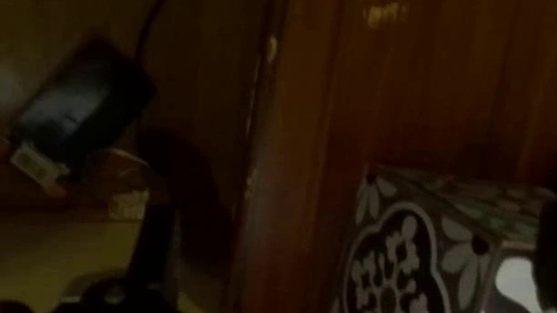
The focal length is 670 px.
Depth reading at the spot at <281, 5>?
A) 35 cm
B) 12 cm
C) 21 cm
A
How much further away from here is the spot at <11, 113> than the spot at <306, 229>?
A) 42 cm
B) 83 cm
A
How far is the spot at <286, 156> from me, looking through this camera?
A) 70 cm
B) 37 cm
B
Find the distance between the spot at <8, 136> and the camera.
A) 38 cm
B) 81 cm
B
How far off is the spot at <328, 85> from whoever took this picture?
A) 37 cm
B) 19 cm
A
